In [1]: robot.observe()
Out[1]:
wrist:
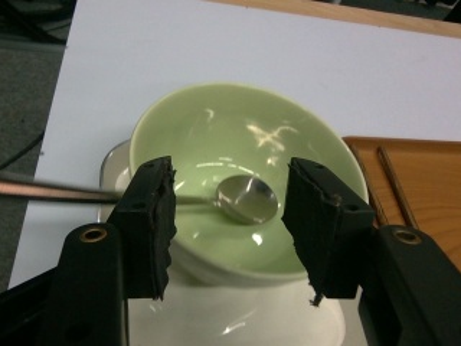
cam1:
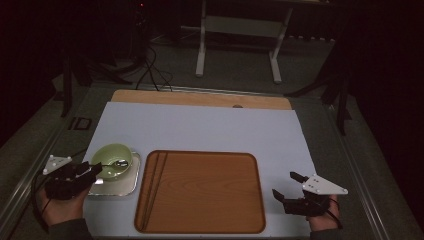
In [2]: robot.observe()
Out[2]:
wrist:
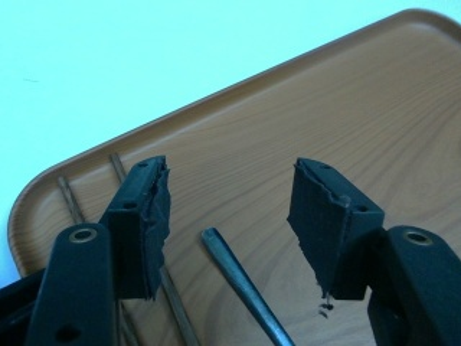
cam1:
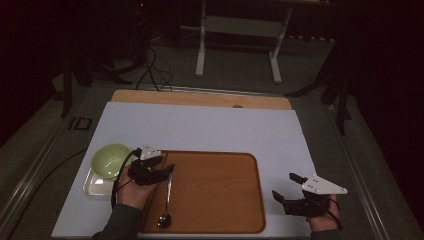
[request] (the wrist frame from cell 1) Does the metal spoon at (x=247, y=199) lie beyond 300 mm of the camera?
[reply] no
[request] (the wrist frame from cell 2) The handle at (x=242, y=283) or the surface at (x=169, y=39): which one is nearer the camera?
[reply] the handle at (x=242, y=283)
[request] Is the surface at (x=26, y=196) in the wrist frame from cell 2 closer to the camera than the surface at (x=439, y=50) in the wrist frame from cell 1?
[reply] yes
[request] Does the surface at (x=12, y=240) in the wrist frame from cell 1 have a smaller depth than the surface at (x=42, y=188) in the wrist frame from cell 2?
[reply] no
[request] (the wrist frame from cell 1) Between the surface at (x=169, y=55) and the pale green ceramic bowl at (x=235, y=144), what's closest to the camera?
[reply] the pale green ceramic bowl at (x=235, y=144)
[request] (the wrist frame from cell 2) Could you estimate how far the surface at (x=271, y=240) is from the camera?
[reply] 168 mm
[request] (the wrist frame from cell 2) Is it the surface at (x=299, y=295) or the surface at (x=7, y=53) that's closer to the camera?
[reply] the surface at (x=299, y=295)
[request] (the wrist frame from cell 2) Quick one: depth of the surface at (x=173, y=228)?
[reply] 163 mm
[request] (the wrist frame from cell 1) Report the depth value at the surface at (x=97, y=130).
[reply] 224 mm
